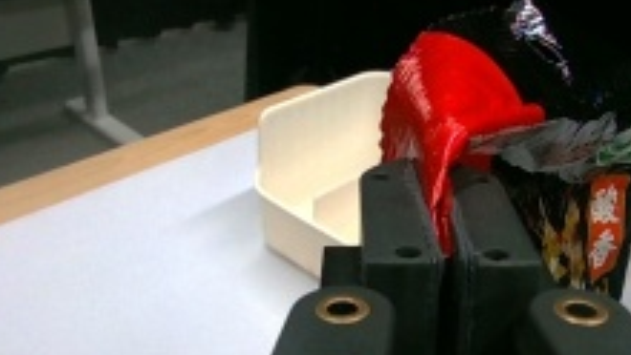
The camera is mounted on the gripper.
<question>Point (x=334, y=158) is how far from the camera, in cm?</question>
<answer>46.1</answer>
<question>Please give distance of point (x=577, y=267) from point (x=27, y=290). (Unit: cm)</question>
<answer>34.8</answer>
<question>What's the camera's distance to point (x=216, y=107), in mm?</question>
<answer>2070</answer>
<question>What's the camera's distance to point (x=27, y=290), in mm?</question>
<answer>388</answer>
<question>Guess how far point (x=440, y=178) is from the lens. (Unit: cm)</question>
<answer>10.5</answer>
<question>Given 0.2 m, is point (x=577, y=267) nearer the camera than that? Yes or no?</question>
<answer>Yes.</answer>
